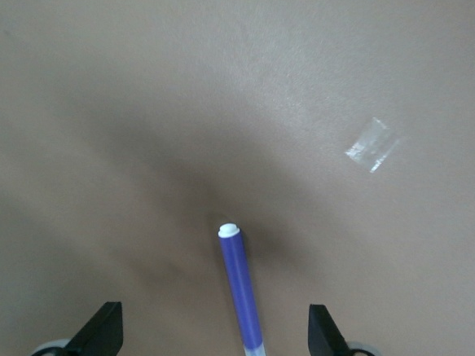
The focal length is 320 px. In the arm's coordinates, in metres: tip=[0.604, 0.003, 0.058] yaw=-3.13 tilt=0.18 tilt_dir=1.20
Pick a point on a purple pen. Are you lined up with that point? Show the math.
Purple pen: pixel (230, 239)
Spot straight below the gripper: (227, 257)
Error right in the picture ~ 0.003 m
Error up in the picture ~ 0.014 m
Picture right, in the arm's axes = (cos(yaw), sin(yaw)) = (cos(-3.13), sin(-3.13)) = (-1.000, -0.012)
Picture up, in the arm's axes = (-sin(yaw), cos(yaw)) = (0.012, -1.000)
Move = error right * picture right + error up * picture up = 0.003 * (-1.000, -0.012) + 0.014 * (0.012, -1.000) = (-0.003, -0.014) m
New position = tip + move = (0.604, 0.003) + (-0.003, -0.014) = (0.601, -0.011) m
Length of the move = sqrt((-0.003)**2 + (-0.014)**2) = 0.014 m
Lined up (within 0.02 m)? 0.014 < 0.02, so yes
